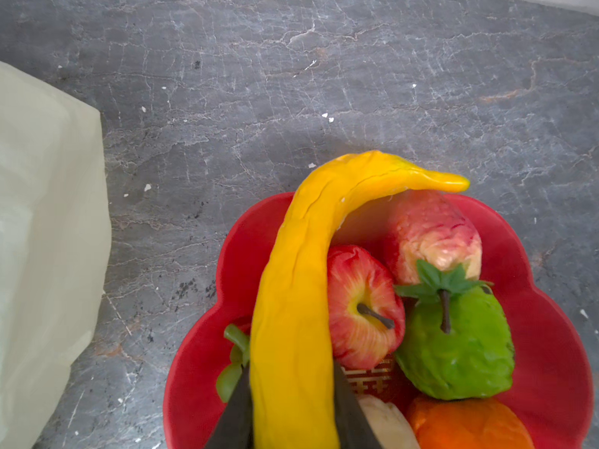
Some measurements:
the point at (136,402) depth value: 0.167 m.
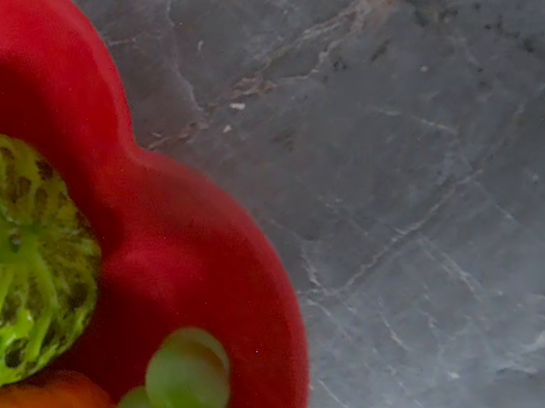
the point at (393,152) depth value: 0.174 m.
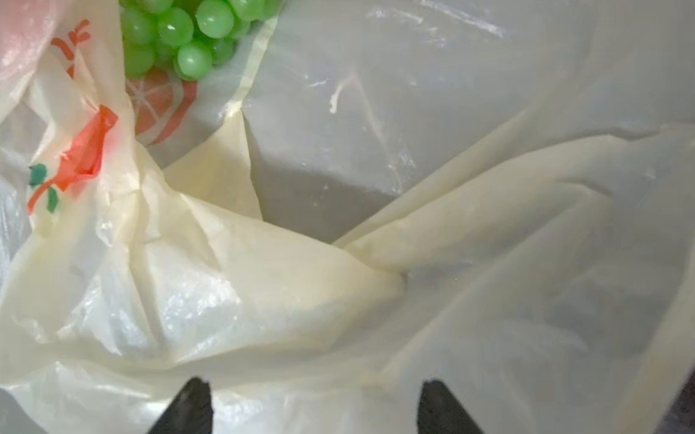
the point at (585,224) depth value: 0.188 m.
